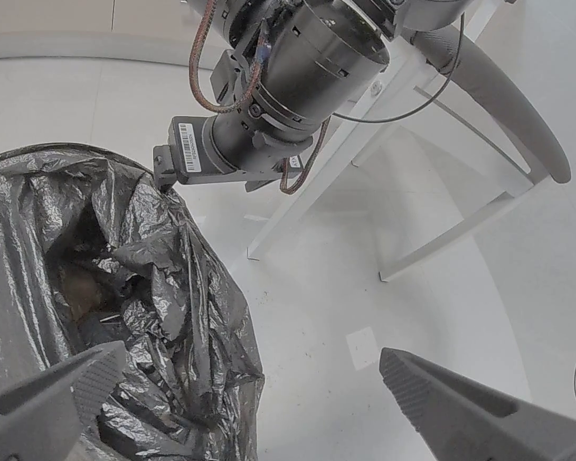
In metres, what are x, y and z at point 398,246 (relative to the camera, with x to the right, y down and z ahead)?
(0.313, 0.045, 0.757)

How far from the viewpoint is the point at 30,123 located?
395 mm

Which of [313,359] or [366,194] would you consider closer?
[313,359]

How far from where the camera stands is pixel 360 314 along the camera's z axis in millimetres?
582

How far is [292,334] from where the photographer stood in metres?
0.48

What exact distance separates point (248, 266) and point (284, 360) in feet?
0.60

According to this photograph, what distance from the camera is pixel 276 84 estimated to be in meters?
0.13

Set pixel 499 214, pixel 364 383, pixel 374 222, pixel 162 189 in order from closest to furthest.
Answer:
pixel 162 189 → pixel 499 214 → pixel 364 383 → pixel 374 222

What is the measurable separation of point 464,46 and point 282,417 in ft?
1.74

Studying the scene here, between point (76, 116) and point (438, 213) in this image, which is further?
point (438, 213)

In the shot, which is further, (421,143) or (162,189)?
(421,143)

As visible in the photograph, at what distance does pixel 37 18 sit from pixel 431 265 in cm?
124.3

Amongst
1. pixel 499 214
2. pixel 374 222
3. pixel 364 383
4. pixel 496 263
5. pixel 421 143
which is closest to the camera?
pixel 499 214

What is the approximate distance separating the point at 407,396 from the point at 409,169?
1.08 m

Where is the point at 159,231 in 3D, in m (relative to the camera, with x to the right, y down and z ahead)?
(-0.097, 0.001, 0.191)

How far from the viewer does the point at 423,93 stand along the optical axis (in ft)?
0.78

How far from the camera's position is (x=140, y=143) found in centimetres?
51.0

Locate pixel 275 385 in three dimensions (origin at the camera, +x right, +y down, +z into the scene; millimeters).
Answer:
(-15, 260, 426)

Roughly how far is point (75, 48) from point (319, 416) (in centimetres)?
103.2

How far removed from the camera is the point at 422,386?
0.239ft

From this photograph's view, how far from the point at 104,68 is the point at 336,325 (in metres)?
0.85

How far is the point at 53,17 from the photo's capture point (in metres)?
0.37

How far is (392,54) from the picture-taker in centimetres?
21.4
